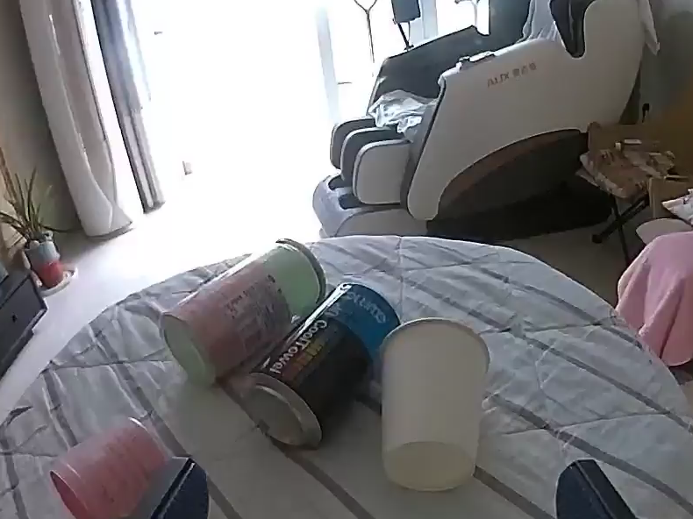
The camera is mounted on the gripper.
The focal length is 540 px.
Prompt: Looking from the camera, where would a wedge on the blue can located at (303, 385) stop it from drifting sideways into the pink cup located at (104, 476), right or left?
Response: left

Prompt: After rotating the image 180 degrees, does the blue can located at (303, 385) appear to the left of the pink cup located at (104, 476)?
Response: yes

